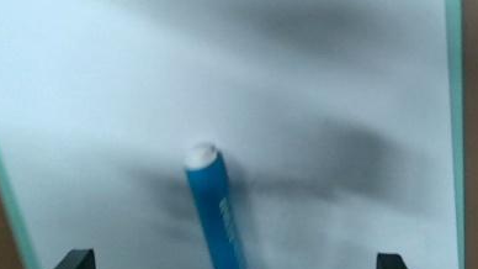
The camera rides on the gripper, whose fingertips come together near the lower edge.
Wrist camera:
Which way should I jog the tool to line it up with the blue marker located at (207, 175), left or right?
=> Confirmed: left.
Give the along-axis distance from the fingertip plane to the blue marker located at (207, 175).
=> 5 centimeters or so.
